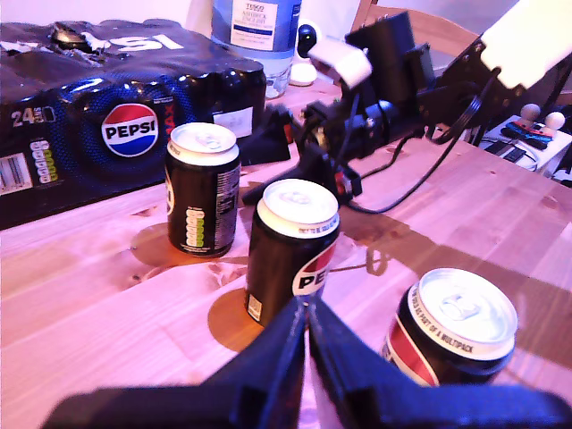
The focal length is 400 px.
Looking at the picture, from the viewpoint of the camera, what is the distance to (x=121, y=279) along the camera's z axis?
35.4 cm

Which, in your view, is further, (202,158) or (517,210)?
(517,210)

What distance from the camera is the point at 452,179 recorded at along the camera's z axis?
1.979ft

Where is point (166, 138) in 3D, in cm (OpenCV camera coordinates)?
(-14.0, -9.1, 45.4)

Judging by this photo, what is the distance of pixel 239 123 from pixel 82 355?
32.6 cm

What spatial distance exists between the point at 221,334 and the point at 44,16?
0.518 meters

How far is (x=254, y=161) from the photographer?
1.414 ft

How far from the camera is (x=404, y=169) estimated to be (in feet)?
1.993

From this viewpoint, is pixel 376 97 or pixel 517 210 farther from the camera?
pixel 517 210

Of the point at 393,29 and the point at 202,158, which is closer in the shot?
the point at 202,158

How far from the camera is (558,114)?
1.762 meters

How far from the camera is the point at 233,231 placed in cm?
39.9

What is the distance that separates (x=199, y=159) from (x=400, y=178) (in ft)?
1.123

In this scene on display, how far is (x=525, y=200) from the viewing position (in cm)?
58.3

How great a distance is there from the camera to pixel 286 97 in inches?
30.53

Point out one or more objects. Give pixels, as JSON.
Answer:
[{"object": "clear water bottle", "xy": [259, 27]}]

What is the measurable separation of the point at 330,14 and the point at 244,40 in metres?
0.368

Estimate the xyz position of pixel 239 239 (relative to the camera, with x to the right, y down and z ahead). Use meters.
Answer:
(-0.055, 0.021, 0.420)
